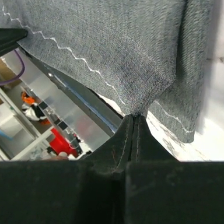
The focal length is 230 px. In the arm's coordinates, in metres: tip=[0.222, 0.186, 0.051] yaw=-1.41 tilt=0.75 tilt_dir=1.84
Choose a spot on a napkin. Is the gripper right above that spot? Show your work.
Napkin: at (91, 20)
Spot straight below the gripper: (168, 89)
Gap right in the picture ~ -0.069 m
Gap up in the picture ~ 0.027 m
Picture right, in the arm's axes = (cos(yaw), sin(yaw)) = (cos(-1.41), sin(-1.41)) = (0.160, -0.987)
Picture up, in the arm's axes = (-sin(yaw), cos(yaw)) = (0.987, 0.160)
Move = gap right * picture right + gap up * picture up = -0.069 * (0.160, -0.987) + 0.027 * (0.987, 0.160) = (0.016, 0.072) m
Goal = tip + move = (0.222, 0.186) + (0.016, 0.072) = (0.238, 0.258) m
Length of the move = sqrt(0.016**2 + 0.072**2) = 0.074 m
Lined up (within 0.02 m)? 0.074 >= 0.02, so no
